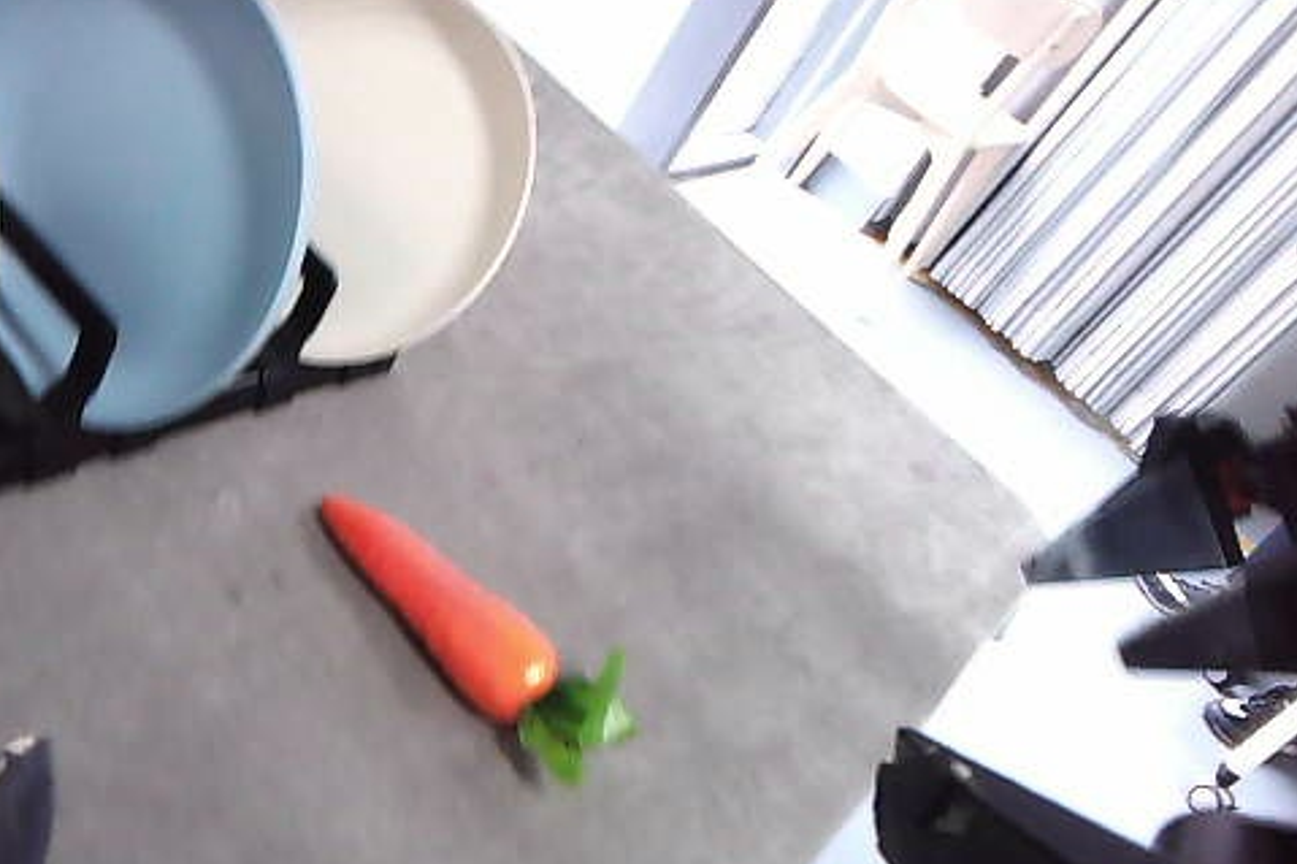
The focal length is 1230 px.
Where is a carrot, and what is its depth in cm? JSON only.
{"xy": [486, 645], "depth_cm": 54.0}
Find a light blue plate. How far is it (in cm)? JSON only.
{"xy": [131, 63], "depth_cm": 52.6}
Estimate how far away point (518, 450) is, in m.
0.709
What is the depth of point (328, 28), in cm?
65.1
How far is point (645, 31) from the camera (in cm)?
165.7
